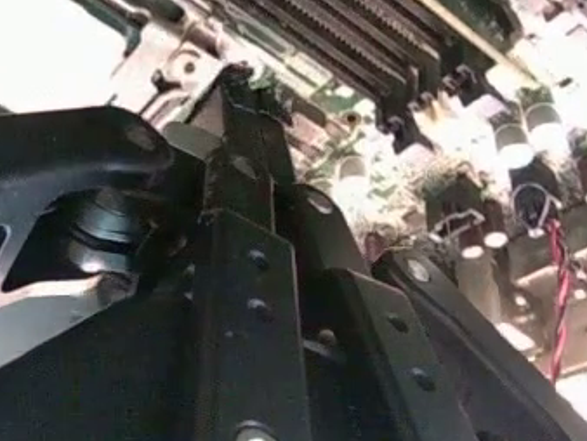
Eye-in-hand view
How much distance separates the camera from the spot at (282, 290)? Report lengths in cm. Roughly 8.8 cm
Can you tell how far the spot at (391, 264) is from the camera? Report lengths in cm. Roughly 11.9 cm
I want to know how far the spot at (148, 127) is from the spot at (391, 264). Report lengths in cm. Roughly 4.6 cm
Of the spot at (270, 120) and the spot at (148, 127), which sits deeper in the scene? The spot at (270, 120)
please estimate depth for the spot at (157, 23)
Report lengths in cm. Roughly 15.7 cm
How far are the spot at (282, 290) and the spot at (33, 84) from each other? Report lengths in cm. Roughly 11.4 cm
Estimate the distance between the camera and the spot at (551, 238). Report lengths in cm. Roughly 18.5 cm
